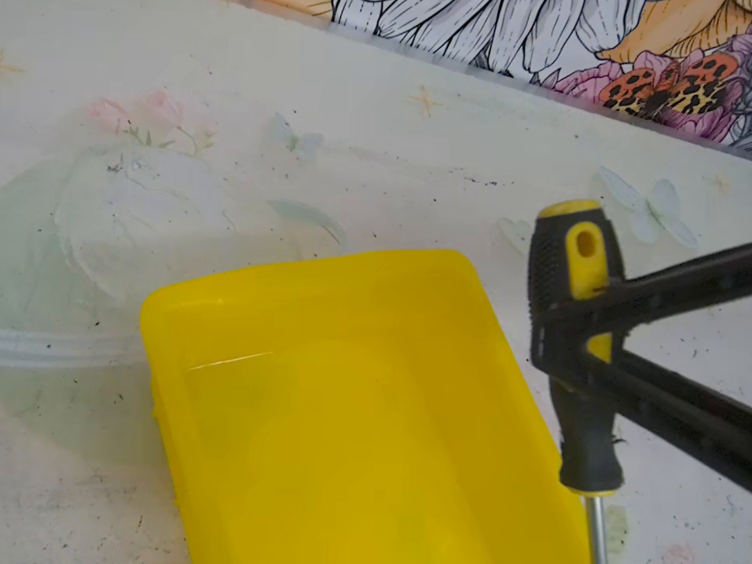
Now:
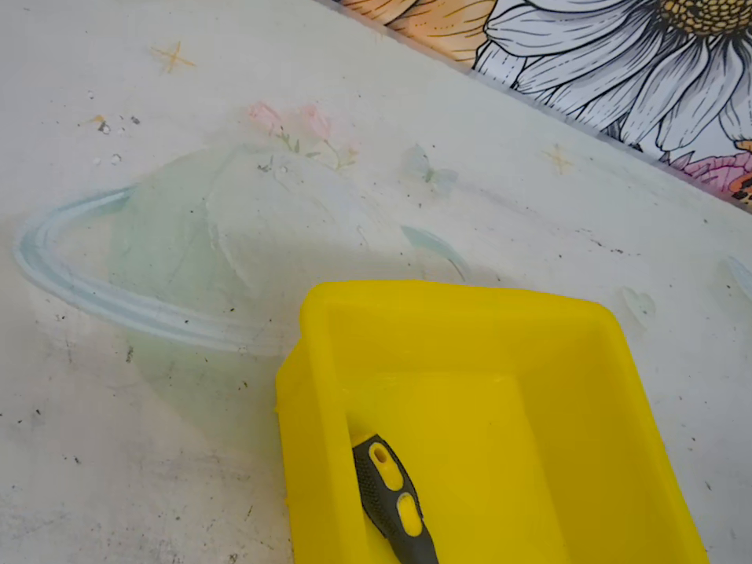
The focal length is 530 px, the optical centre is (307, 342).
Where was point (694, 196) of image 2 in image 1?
[564, 114]
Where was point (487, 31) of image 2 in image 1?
out of view
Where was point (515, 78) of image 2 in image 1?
[376, 24]
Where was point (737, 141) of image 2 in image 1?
[597, 52]
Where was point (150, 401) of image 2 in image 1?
[19, 436]
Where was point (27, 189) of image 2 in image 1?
out of view
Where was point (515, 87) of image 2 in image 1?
[378, 33]
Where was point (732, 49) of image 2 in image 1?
out of view
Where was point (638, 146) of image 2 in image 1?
[507, 72]
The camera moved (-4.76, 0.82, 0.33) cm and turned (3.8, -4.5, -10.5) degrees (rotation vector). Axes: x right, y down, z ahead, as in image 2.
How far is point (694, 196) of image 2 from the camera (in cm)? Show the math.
Match in image 1: (564, 114)
Lens distortion: small, but non-square pixels can throw off triangulation
Depth: about 51.4 cm
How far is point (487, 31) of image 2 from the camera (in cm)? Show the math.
Match in image 1: out of view, so can't triangulate
Depth: about 47.0 cm
